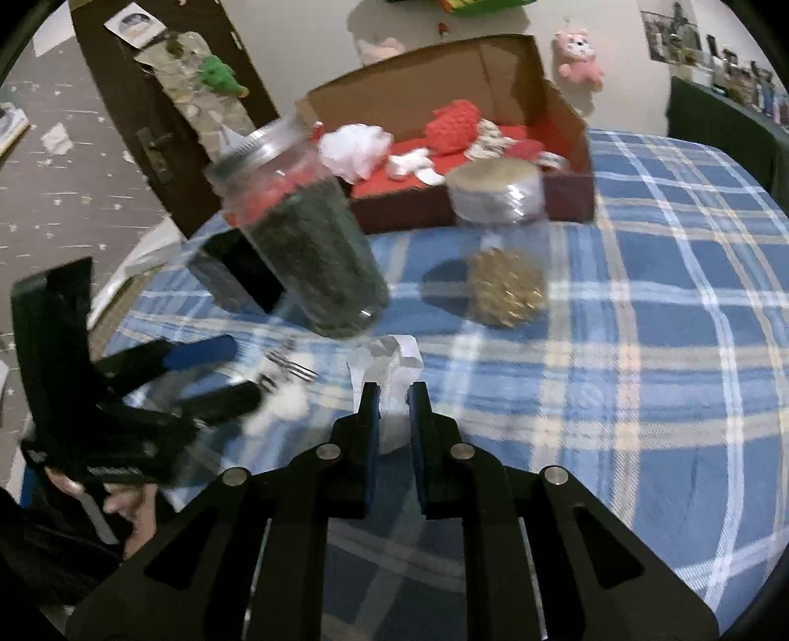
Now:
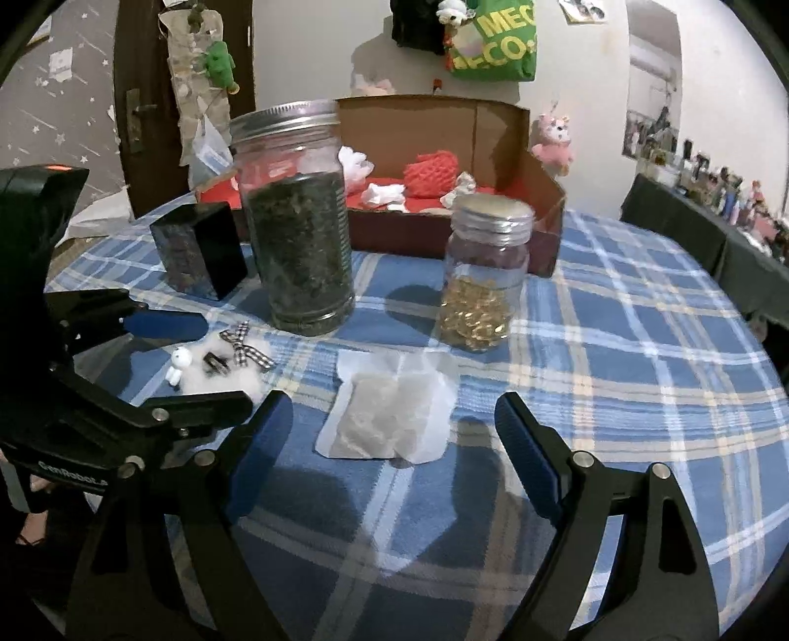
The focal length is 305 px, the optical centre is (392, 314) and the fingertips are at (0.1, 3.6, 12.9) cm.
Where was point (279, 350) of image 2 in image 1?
[322, 359]
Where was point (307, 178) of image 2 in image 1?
[297, 199]
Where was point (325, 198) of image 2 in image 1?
[321, 212]
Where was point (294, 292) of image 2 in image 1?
[324, 302]
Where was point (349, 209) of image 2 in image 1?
[361, 202]
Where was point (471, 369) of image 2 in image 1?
[506, 353]
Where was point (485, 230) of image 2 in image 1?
[486, 208]
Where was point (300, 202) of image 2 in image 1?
[294, 227]
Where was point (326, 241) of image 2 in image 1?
[335, 252]
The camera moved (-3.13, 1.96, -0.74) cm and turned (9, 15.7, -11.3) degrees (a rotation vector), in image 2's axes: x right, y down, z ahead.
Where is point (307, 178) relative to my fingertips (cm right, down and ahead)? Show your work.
In image 1: (297, 199)
Lens distortion: significant, but it mostly cancels in the depth
With the camera's turn undone = (297, 199) rotated by (-9, -15.7, 11.3) degrees = (226, 215)
Shift in x = 226 − 307 = -81 px
Pixels from centre = 226 − 392 = -166 px
Depth = (focal length × move right − pixels from centre × move ahead) ÷ shift = (305 × (-3.13) − (-166) × (-0.74)) ÷ (-81) = (-954.65 − 122.84) ÷ (-81) = -1077.49 ÷ (-81) = 13.3 cm
Right of the camera ≈ -4.1 cm
Down from the camera ≈ -6.6 cm
Offset = (right, down, depth) − fingertips = (-4.1, -6.6, 13.3) − (0.1, 3.6, 12.9) = (-4.2, -10.2, 0.4) cm
Between the fingers? no
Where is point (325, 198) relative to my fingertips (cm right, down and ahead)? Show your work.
In image 1: (321, 212)
Lens distortion: small
With the camera's turn undone = (321, 212) rotated by (-9, -15.7, 11.3) degrees = (249, 235)
Shift in x = 249 − 325 = -76 px
Pixels from centre = 249 − 392 = -143 px
Depth = (focal length × move right − pixels from centre × move ahead) ÷ shift = (305 × (-3.13) − (-143) × (-0.74)) ÷ (-76) = (-954.65 − 105.82) ÷ (-76) = -1060.47 ÷ (-76) = 14.0 cm
Right of the camera ≈ -3.3 cm
Down from the camera ≈ -5.7 cm
Offset = (right, down, depth) − fingertips = (-3.3, -5.7, 14.0) − (0.1, 3.6, 12.9) = (-3.4, -9.3, 1.1) cm
Between the fingers? no
